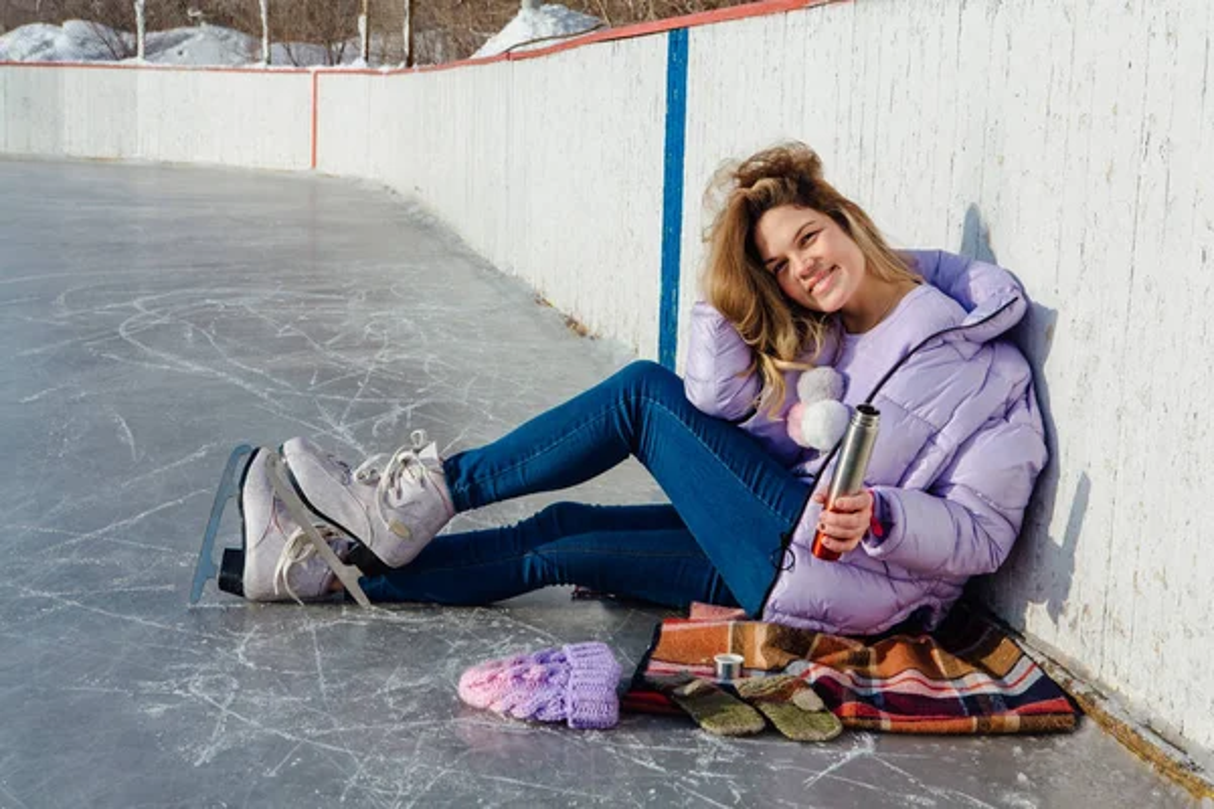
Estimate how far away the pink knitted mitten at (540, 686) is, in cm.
270.9
